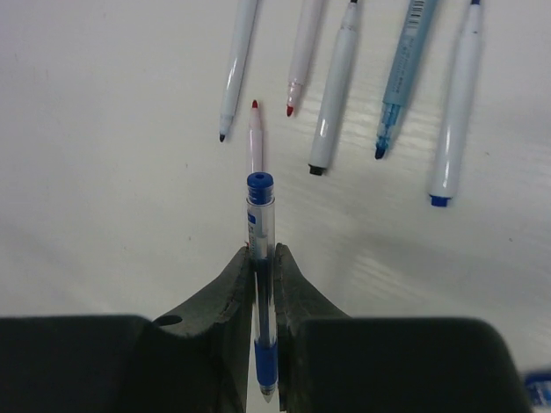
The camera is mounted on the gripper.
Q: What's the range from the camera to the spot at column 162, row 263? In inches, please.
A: 10.5 inches.
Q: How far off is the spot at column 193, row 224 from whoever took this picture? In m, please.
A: 0.242 metres.
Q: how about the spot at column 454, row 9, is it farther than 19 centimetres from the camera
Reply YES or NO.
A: NO.
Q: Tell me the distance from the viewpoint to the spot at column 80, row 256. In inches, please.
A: 12.9 inches.
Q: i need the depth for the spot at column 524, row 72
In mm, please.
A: 135 millimetres.
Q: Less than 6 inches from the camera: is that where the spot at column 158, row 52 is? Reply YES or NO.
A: NO.
